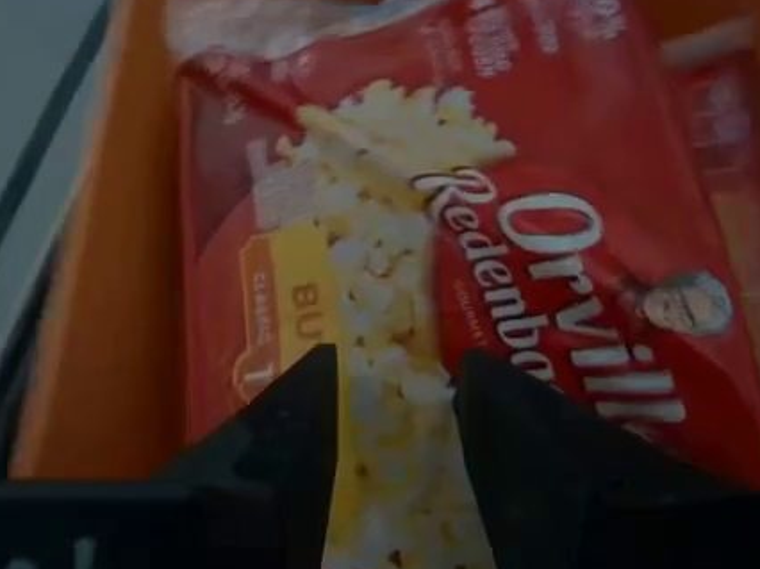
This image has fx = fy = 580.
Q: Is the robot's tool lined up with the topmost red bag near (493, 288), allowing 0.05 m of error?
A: Yep
